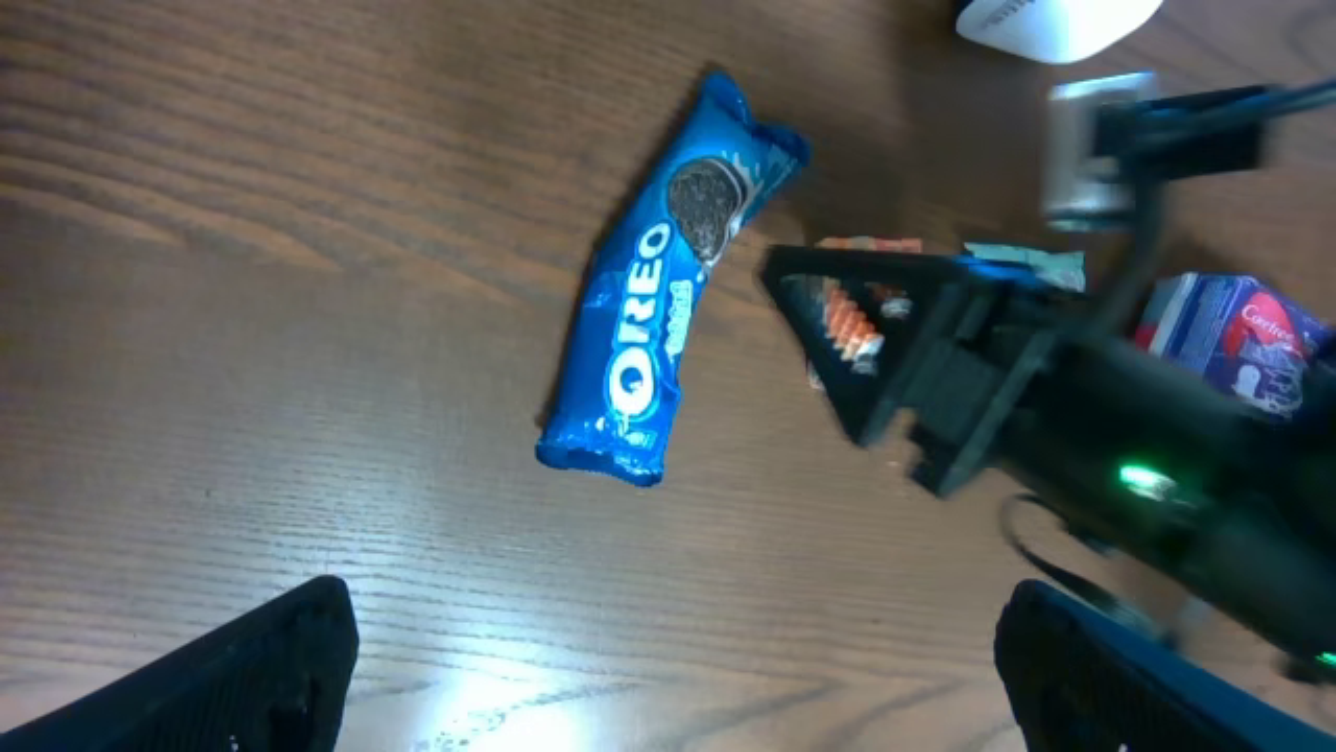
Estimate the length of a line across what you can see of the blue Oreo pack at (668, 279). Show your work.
Real span: about 18.7 cm
Endpoints: (581, 468), (749, 106)
Span in the image = sqrt((749 - 581)^2 + (468 - 106)^2) = 399 px
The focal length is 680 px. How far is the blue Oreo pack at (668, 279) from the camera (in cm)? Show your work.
Distance = focal length * real span / span in the image = 680 * 18.7 / 399 = 31.9 cm
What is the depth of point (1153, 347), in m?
0.394
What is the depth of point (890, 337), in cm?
21.6
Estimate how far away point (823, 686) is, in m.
0.377
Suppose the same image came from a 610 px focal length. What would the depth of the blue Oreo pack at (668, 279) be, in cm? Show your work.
Distance = focal length * real span / span in the image = 610 * 18.7 / 399 = 28.6 cm
